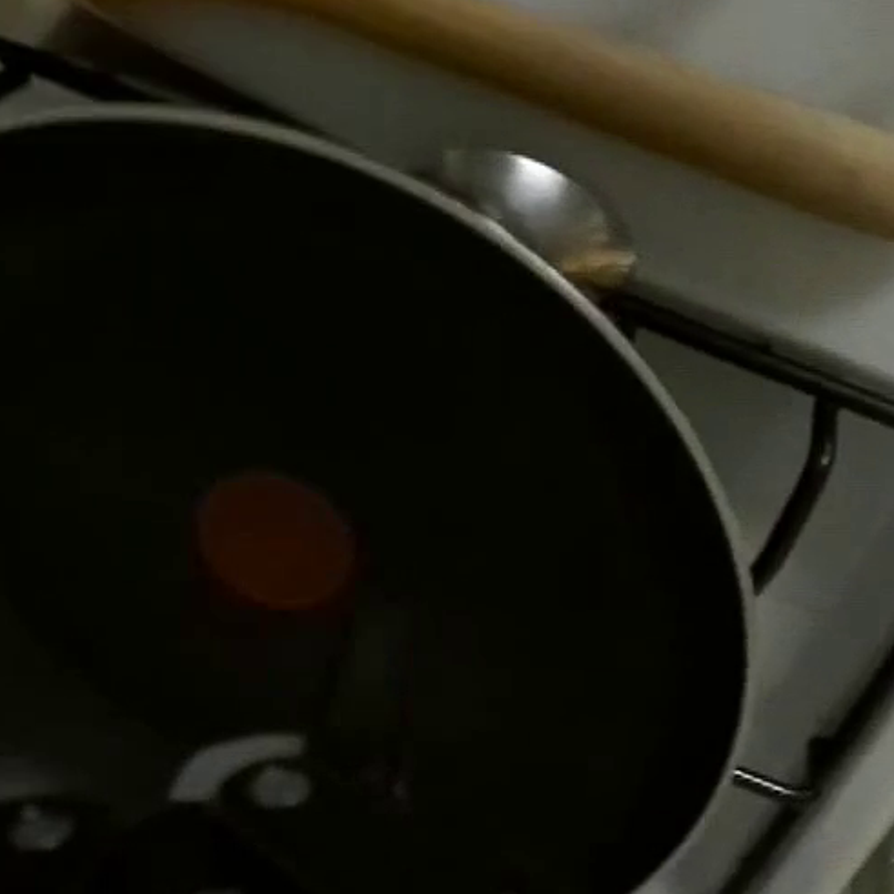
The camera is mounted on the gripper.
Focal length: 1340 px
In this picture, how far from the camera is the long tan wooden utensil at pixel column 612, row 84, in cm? Around 30.7 cm
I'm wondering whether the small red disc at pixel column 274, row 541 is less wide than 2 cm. No
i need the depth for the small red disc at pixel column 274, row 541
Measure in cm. Around 37.5 cm
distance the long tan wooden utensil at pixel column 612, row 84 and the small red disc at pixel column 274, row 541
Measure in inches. Around 6.1 in
